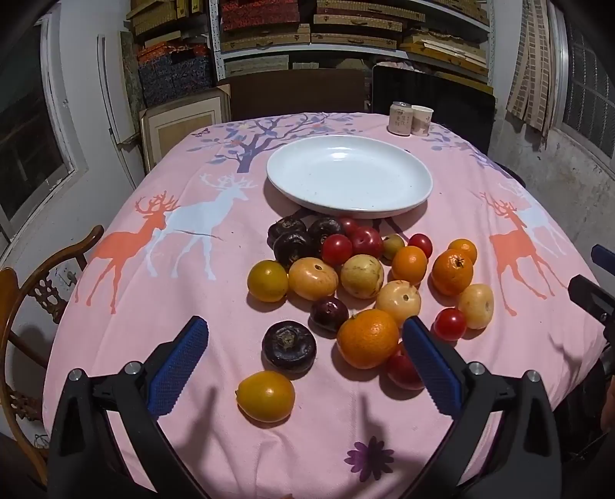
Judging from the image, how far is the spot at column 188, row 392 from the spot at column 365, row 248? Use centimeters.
About 20.5 cm.
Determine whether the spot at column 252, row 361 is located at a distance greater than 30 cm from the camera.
no
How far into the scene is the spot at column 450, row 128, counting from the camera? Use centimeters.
It's about 121.5 cm away.
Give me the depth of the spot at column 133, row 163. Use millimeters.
I'd say 1216 mm.
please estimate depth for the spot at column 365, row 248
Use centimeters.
Maybe 22.2 cm.
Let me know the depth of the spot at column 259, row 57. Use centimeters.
105.1 cm, roughly.
